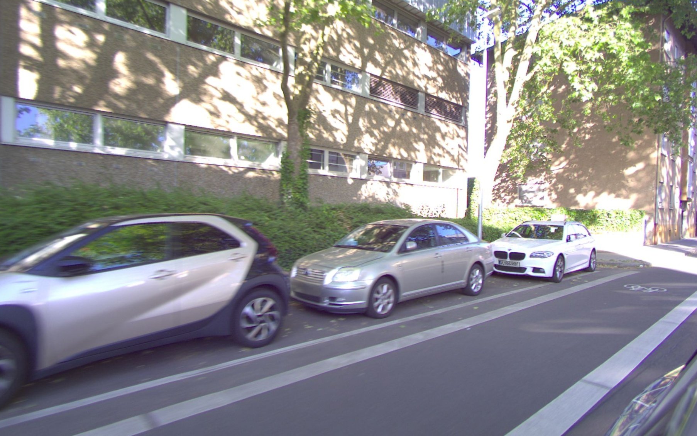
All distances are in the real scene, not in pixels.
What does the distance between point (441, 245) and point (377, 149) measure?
40.8 feet

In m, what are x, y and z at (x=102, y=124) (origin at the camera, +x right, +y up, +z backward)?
(-7.46, 2.74, -11.36)

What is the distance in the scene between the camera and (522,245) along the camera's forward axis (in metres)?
9.73

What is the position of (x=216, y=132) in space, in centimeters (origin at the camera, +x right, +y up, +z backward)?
(-476, 295, -1360)

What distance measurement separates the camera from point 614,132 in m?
22.5

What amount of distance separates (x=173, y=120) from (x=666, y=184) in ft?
87.0

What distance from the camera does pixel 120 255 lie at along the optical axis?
4.77m

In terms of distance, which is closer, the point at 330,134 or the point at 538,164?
the point at 330,134

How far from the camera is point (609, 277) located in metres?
10.3

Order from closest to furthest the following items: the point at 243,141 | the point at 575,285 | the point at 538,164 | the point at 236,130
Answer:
the point at 575,285 < the point at 236,130 < the point at 243,141 < the point at 538,164

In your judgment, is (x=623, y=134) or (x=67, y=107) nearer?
(x=67, y=107)

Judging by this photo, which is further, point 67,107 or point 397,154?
point 397,154

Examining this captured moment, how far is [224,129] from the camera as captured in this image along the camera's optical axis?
1355cm

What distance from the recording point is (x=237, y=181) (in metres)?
14.0

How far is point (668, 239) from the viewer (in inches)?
914

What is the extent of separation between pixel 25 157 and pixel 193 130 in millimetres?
4849

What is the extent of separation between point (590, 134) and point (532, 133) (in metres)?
3.94

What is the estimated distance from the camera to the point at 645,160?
2148cm

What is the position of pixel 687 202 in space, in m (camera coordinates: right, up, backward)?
(23.20, 1.04, -26.92)

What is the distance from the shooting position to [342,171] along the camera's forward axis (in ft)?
63.0

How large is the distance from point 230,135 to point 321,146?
13.3ft

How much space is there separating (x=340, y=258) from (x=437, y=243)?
1.94 meters

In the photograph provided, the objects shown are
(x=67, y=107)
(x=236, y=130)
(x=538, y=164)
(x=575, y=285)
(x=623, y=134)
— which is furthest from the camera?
(x=538, y=164)
